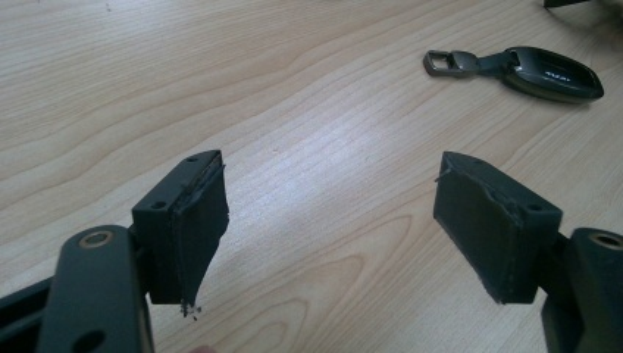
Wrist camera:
Q: Depth to pixel 74,319, please.
Options: 21.9 cm | 5.0 cm | 10.5 cm
A: 5.0 cm
Q: Measure pixel 265,290 to pixel 438,53, straight line.
Options: 43.5 cm | 20.8 cm | 10.0 cm
A: 20.8 cm
Q: Now find how far pixel 197,237 is from pixel 163,63.
Options: 21.2 cm | 14.5 cm | 31.1 cm
A: 14.5 cm
Q: What's the camera's distance to pixel 163,63?
Options: 9.5 cm | 18.7 cm | 36.6 cm | 71.6 cm
A: 18.7 cm
Q: How long would a straight line from pixel 604,38 to pixel 607,259 be?
Options: 360.6 cm | 170.7 cm | 80.8 cm | 38.3 cm
A: 38.3 cm
Q: i need the depth for pixel 604,38
Options: 31.8 cm | 19.0 cm
A: 31.8 cm
